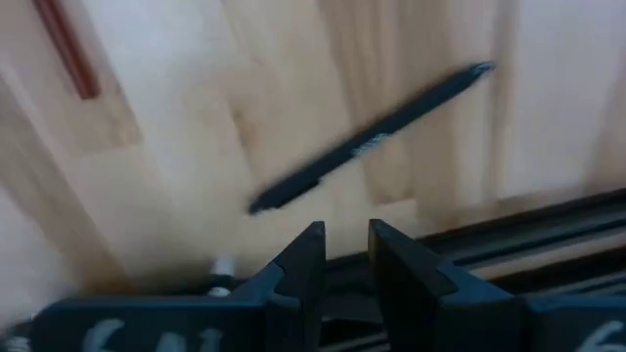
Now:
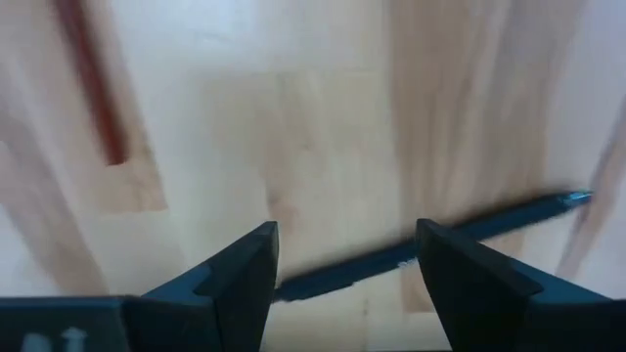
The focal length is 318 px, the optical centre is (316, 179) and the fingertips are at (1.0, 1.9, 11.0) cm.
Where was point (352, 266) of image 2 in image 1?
[316, 165]
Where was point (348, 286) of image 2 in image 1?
[315, 184]
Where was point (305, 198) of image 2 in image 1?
[263, 111]
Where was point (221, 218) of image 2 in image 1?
[194, 141]
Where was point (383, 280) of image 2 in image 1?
[347, 172]
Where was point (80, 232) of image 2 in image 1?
[67, 180]
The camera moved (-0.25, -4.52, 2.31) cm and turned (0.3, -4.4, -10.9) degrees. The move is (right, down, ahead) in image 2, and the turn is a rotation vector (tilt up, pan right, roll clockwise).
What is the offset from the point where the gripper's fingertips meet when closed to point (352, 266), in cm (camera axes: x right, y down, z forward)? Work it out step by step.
Match in image 1: (316, 165)
Lens distortion: small
Without the rotation = (316, 165) rotated by (-0.3, 4.4, 10.9) degrees = (343, 169)
Disparity in y = 169 - 266 = -97 px
Pixels from centre = 169 - 179 = -10 px
Depth = (focal length · move down - pixels from centre · move ahead) / disparity = (318 · (-4.52) - (-10) · 2.31) / (-97) = (-1437.36 - (-23.1)) / (-97) = -1414.26 / (-97) = 14.6 cm
Right of the camera = (x - centre x) · depth / focal length = (352 - 316) · 14.6 / 318 = 1.7 cm
Down from the camera = (y - centre y) · depth / focal length = (266 - 179) · 14.6 / 318 = 4.0 cm
Offset = (right, down, depth) - fingertips = (1.7, 4.0, 14.6) - (1.0, 1.9, 11.0) = (0.7, 2.1, 3.6) cm
Between the fingers? no
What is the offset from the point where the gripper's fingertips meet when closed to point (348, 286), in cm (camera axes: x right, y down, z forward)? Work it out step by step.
Match in image 1: (315, 184)
Lens distortion: small
Without the rotation = (315, 184) rotated by (-0.3, 4.4, 10.9) degrees = (338, 188)
Disparity in y = 188 - 286 = -98 px
Pixels from centre = 188 - 179 = 9 px
Depth = (focal length · move down - pixels from centre · move ahead) / disparity = (318 · (-4.52) - 9 · 2.31) / (-98) = (-1437.36 - 20.79) / (-98) = -1458.15 / (-98) = 14.9 cm
Right of the camera = (x - centre x) · depth / focal length = (348 - 316) · 14.9 / 318 = 1.5 cm
Down from the camera = (y - centre y) · depth / focal length = (286 - 179) · 14.9 / 318 = 5.0 cm
Offset = (right, down, depth) - fingertips = (1.5, 5.0, 14.9) - (1.0, 1.9, 11.0) = (0.5, 3.1, 3.9) cm
Between the fingers? no
